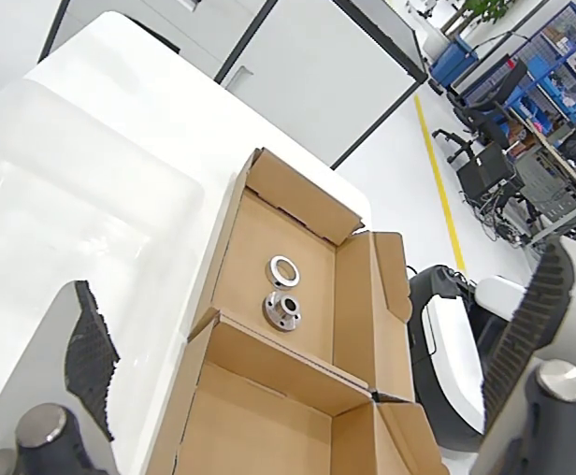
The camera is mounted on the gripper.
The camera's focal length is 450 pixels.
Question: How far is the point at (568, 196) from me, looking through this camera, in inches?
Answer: 164.1in

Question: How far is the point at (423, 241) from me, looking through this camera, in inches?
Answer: 114.5in

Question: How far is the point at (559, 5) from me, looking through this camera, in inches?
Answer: 170.0in

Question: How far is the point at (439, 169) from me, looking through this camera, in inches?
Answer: 157.8in

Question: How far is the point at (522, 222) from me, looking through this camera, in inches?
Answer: 170.7in

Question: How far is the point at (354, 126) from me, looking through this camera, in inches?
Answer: 45.5in

